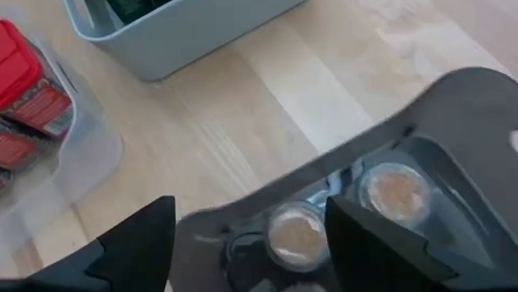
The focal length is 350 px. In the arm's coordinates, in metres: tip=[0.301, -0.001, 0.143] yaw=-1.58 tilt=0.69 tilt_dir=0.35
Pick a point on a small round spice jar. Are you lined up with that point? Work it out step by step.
Small round spice jar: pixel (295, 232)
Spot straight below the gripper: (286, 227)
Offset right in the image ≈ 0.005 m
Offset up in the image ≈ -0.003 m
Image right, in the arm's axes = (cos(yaw), sin(yaw)) = (cos(-1.58), sin(-1.58)) = (-0.009, -1.000)
Image up, in the arm's axes = (-sin(yaw), cos(yaw)) = (1.000, -0.009)
Move = offset right × image right + offset up × image up = 0.005 × (-0.009, -1.000) + (-0.003) × (1.000, -0.009) = (-0.003, -0.005) m
New position = tip + move = (0.301, -0.001) + (-0.003, -0.005) = (0.298, -0.006) m
Distance to move = √((-0.003)² + (-0.005)²) = 0.006 m
Lined up (within 0.02 m)? 0.006 < 0.02, so yes
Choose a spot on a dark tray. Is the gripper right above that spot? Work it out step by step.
Dark tray: pixel (474, 107)
Spot straight below the gripper: (286, 227)
Offset right in the image ≈ 0.117 m
Offset up in the image ≈ 0.071 m
Image right, in the arm's axes = (cos(yaw), sin(yaw)) = (cos(-1.58), sin(-1.58)) = (-0.009, -1.000)
Image up, in the arm's axes = (-sin(yaw), cos(yaw)) = (1.000, -0.009)
Move = offset right × image right + offset up × image up = 0.117 × (-0.009, -1.000) + 0.071 × (1.000, -0.009) = (0.070, -0.118) m
New position = tip + move = (0.301, -0.001) + (0.070, -0.118) = (0.371, -0.119) m
Distance to move = √(0.070² + (-0.118)²) = 0.137 m
Lined up (within 0.02 m)? 0.137 ≥ 0.02, so no
